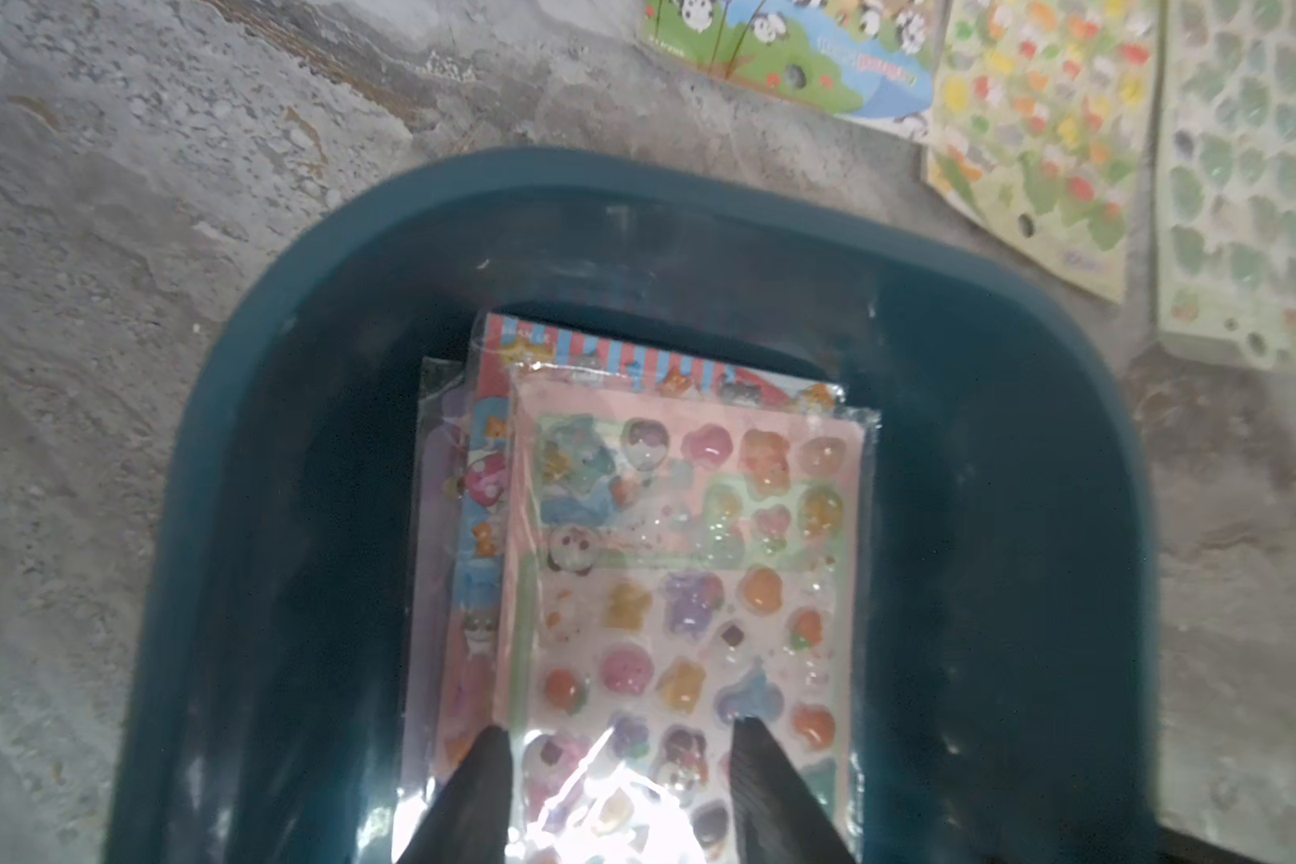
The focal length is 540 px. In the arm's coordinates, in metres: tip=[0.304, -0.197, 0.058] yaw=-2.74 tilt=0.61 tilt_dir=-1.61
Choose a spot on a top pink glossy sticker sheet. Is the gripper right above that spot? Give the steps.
Top pink glossy sticker sheet: pixel (687, 579)
Going straight down, the gripper lands at: (598, 705)
Offset right in the image: about 0.020 m
Offset up in the image: about 0.023 m
Image right, in the arm's axes = (cos(yaw), sin(yaw)) = (cos(-2.74), sin(-2.74)) = (-0.920, -0.391)
Image up, in the arm's axes = (-sin(yaw), cos(yaw)) = (0.391, -0.920)
Move = offset right * image right + offset up * image up = 0.020 * (-0.920, -0.391) + 0.023 * (0.391, -0.920) = (-0.009, -0.029) m
New position = tip + move = (0.304, -0.197) + (-0.009, -0.029) = (0.295, -0.226) m
Length of the move = sqrt((-0.009)^2 + (-0.029)^2) = 0.030 m
Lined up (within 0.02 m)? 0.030 >= 0.02, so no
